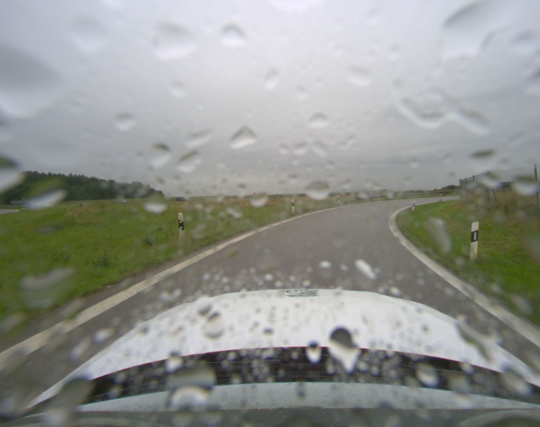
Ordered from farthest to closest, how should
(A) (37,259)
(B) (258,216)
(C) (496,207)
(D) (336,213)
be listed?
(D) (336,213)
(B) (258,216)
(C) (496,207)
(A) (37,259)

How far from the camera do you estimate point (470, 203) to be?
514 inches

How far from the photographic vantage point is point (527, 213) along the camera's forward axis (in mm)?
7792

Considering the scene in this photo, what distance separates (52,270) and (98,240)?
102 inches

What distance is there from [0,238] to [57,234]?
1.34 m

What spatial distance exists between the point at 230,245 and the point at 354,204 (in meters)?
19.9

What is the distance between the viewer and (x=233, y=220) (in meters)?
13.9

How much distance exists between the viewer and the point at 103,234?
9858 mm

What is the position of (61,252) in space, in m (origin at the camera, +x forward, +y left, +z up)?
(7.29, 5.41, -0.98)

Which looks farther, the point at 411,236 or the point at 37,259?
the point at 411,236

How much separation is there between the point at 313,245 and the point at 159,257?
3994 mm

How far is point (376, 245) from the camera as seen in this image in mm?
7242

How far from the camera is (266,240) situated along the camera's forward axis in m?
8.11

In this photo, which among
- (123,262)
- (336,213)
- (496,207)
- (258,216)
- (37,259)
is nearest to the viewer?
(123,262)

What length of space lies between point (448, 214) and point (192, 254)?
46.3ft

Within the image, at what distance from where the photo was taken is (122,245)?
8.41 m

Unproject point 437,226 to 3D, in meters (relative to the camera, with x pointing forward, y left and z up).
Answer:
(11.27, -7.98, -0.62)

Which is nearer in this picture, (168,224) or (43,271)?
(43,271)

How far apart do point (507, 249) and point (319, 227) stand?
6.40 m

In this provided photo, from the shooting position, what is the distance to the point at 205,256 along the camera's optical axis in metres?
6.28

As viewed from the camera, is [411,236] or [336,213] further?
[336,213]

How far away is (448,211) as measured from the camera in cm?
1443

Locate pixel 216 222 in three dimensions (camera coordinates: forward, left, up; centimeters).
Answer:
(1378, 277, -42)
